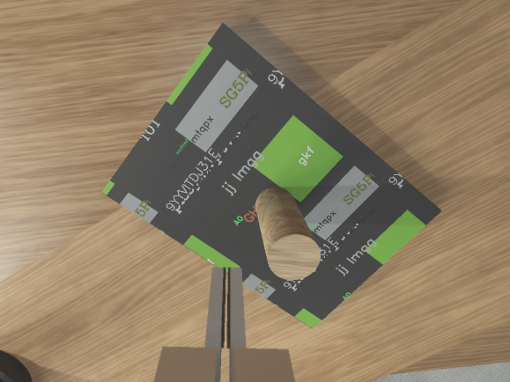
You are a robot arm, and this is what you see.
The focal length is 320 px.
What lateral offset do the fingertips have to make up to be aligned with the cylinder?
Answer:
3.3 cm to the right.
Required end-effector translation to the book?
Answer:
1.8 cm to the right; 2.6 cm up; 12.4 cm forward.
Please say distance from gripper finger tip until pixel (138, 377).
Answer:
27.3 cm.
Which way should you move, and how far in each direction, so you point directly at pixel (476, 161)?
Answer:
19.7 cm to the right; 1.3 cm up.
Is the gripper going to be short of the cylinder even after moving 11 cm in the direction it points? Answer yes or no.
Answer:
No.
